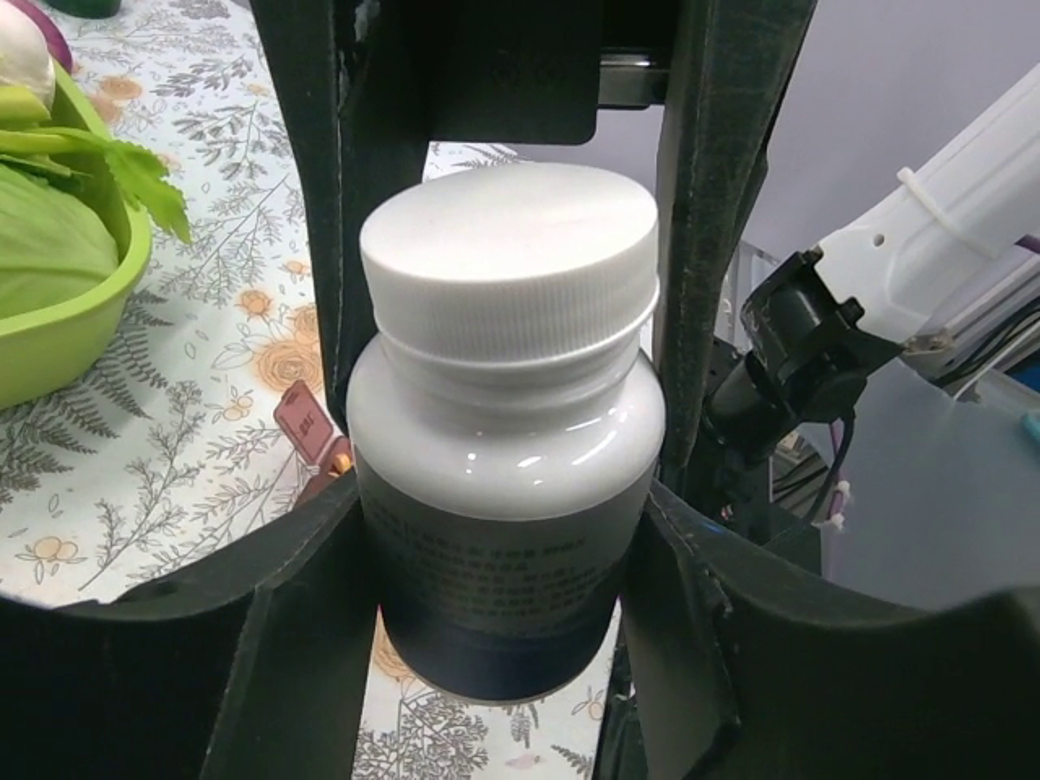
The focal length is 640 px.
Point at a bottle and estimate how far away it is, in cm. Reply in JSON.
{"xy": [507, 405], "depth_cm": 7.9}
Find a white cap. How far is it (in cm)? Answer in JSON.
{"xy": [525, 260], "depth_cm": 7.2}
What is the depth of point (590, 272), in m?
0.071
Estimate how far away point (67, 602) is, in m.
0.273
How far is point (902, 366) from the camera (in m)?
0.668
